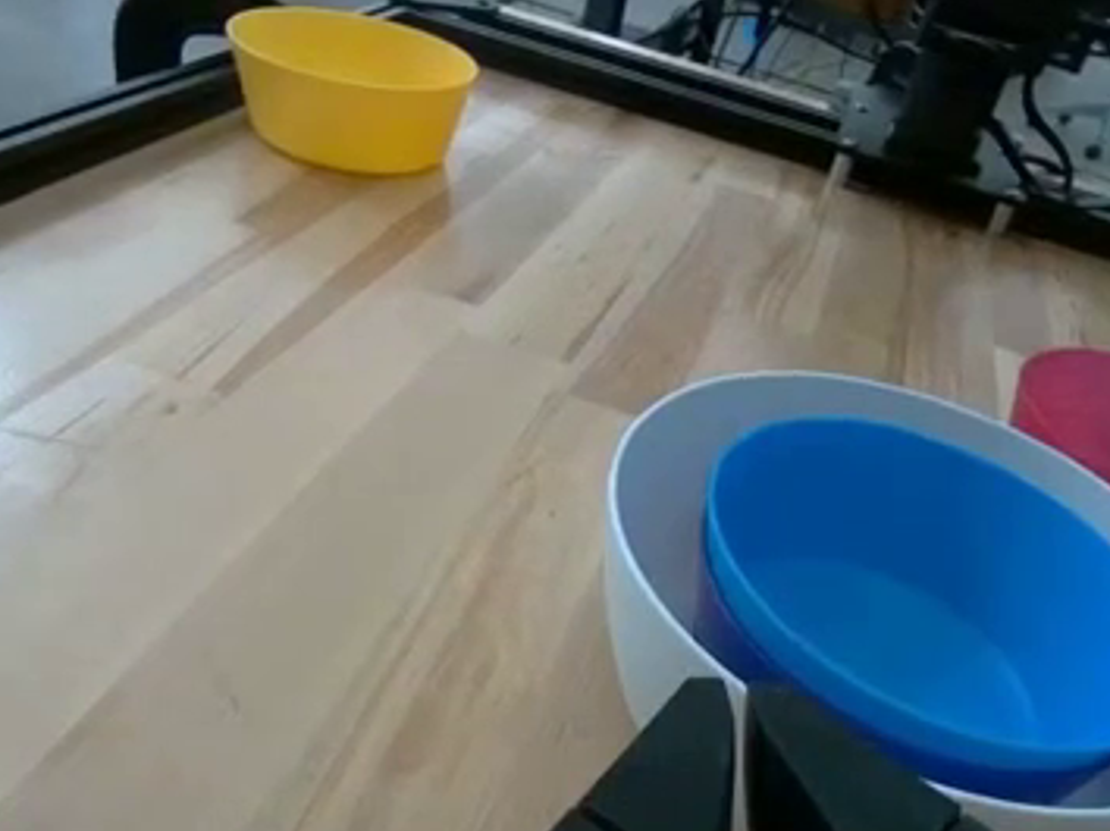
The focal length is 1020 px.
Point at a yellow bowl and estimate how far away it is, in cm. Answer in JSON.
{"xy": [340, 108], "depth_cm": 48.0}
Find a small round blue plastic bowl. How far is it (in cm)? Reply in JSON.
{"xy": [926, 591], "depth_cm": 30.8}
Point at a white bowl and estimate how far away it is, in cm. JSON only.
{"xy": [1077, 829], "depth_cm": 19.2}
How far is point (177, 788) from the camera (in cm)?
22.0
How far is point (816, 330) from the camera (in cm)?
47.9
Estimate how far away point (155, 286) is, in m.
0.377
